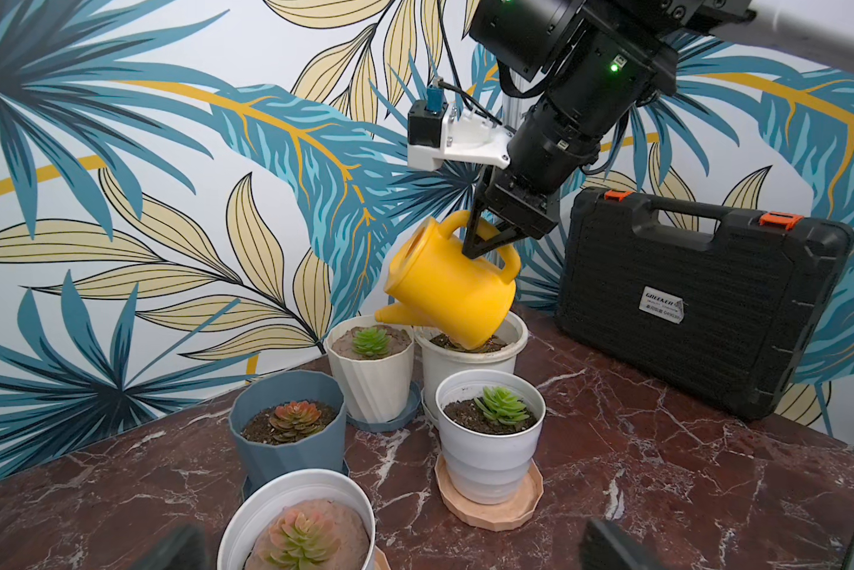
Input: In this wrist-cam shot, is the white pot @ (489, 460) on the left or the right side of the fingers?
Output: right
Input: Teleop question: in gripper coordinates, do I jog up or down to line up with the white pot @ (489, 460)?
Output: down
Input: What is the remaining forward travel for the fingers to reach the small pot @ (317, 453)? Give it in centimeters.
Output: 26.1 cm
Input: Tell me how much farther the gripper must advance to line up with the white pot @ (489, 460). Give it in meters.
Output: 0.261 m
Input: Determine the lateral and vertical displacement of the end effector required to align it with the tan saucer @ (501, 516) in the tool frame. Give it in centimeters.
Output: right: 12.9 cm and down: 32.7 cm
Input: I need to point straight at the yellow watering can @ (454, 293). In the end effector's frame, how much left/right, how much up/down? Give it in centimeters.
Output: right: 6.4 cm and down: 8.2 cm
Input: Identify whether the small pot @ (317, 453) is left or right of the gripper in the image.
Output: left
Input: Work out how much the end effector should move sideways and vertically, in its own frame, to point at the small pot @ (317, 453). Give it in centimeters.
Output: left: 8.3 cm and down: 23.8 cm
